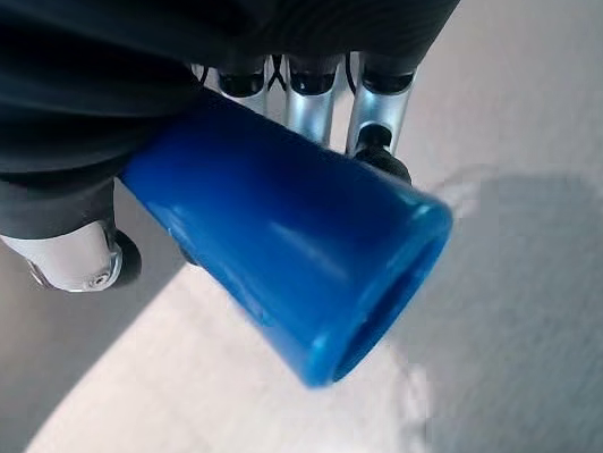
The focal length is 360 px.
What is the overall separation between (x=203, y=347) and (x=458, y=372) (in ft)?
0.779

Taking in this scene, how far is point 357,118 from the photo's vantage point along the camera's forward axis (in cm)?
13.9

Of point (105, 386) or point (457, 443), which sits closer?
point (457, 443)

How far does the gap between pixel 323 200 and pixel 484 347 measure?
1.022 ft

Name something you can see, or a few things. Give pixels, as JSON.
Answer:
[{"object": "blue handle", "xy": [292, 253]}]

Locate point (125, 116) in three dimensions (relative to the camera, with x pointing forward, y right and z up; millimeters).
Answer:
(65, -33, 21)

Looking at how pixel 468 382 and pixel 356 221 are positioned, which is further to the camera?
pixel 468 382

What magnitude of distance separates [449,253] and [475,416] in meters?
0.144

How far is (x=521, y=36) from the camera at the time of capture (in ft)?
1.637

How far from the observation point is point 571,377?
12.27 inches

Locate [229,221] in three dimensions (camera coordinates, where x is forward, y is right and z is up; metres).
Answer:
(0.082, -0.017, 0.001)

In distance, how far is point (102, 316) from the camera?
0.393 metres

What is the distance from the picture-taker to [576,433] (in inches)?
11.55

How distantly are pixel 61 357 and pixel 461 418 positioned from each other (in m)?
0.413

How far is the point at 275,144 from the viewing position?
90 mm

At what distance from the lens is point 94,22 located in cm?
4.8

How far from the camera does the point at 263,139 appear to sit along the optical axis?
0.092 meters

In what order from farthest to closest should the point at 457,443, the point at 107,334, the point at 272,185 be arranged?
the point at 107,334 > the point at 457,443 > the point at 272,185
